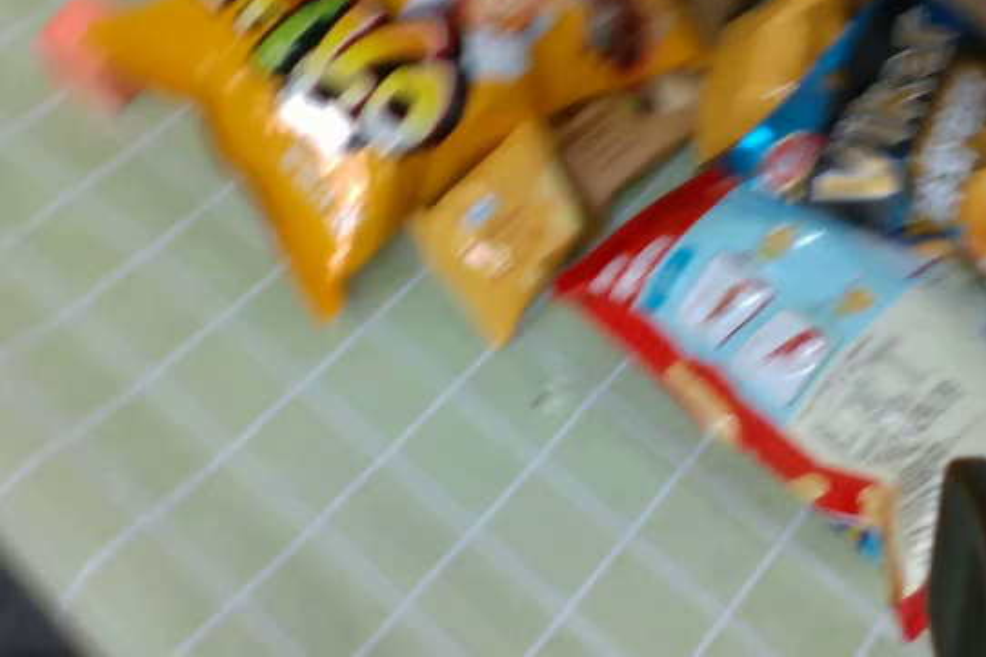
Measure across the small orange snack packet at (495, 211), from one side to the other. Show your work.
Actual span ≈ 5.7 cm
Edge pixels: (465, 177), (550, 275)
Apparent span = √((550 - 465)² + (275 - 177)²) = 130 px
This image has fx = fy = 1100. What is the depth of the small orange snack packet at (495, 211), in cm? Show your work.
Depth = focal length · actual span / apparent span = 1100 · 5.7 / 130 = 48.2 cm
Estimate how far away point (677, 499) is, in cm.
46.1
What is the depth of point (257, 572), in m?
0.433
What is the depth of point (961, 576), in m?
0.108
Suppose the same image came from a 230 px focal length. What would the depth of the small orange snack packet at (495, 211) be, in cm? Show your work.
Depth = focal length · actual span / apparent span = 230 · 5.7 / 130 = 10.1 cm
